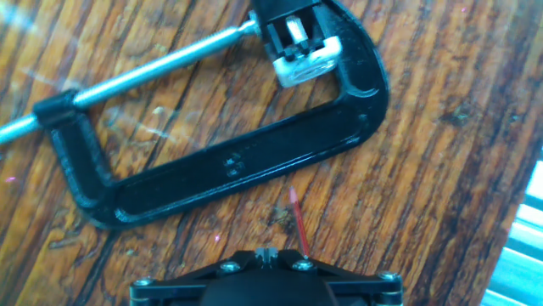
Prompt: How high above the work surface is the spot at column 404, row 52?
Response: It's 0.000 m up.

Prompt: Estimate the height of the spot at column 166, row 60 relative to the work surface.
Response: Its height is 0.015 m.

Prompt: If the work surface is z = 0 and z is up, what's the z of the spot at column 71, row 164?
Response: Its height is 0.016 m.

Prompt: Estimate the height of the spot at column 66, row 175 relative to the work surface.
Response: It's 0.018 m up.

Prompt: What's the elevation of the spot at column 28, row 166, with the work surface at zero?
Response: Its height is 0.000 m.

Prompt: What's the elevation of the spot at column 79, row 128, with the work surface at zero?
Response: Its height is 0.018 m.

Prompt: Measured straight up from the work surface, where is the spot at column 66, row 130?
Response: Its height is 0.018 m.

